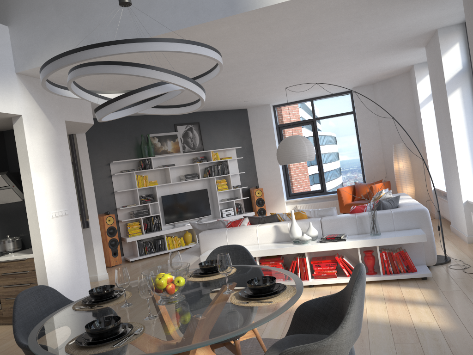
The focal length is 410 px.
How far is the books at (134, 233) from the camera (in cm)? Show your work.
Opposite edges: (128, 234), (141, 233)
Actual size ~ 28.4 cm
Size in the image = sqrt((141 - 128)**2 + (234 - 233)**2) = 13 px
Depth = focal length * actual size / size in the image = 410 * 28.4 / 13 = 895.7 cm
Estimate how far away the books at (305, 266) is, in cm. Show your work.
Opposite edges: (302, 256), (306, 280)
Actual size ~ 28.8 cm
Size in the image = sqrt((306 - 302)**2 + (280 - 256)**2) = 24 px
Depth = focal length * actual size / size in the image = 410 * 28.8 / 24 = 492.0 cm
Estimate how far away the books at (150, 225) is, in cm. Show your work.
Opposite edges: (149, 217), (151, 231)
Actual size ~ 29.9 cm
Size in the image = sqrt((151 - 149)**2 + (231 - 217)**2) = 14 px
Depth = focal length * actual size / size in the image = 410 * 29.9 / 14 = 875.6 cm
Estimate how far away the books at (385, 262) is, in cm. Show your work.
Opposite edges: (381, 251), (387, 274)
Actual size ~ 27.5 cm
Size in the image = sqrt((387 - 381)**2 + (274 - 251)**2) = 24 px
Depth = focal length * actual size / size in the image = 410 * 27.5 / 24 = 469.8 cm
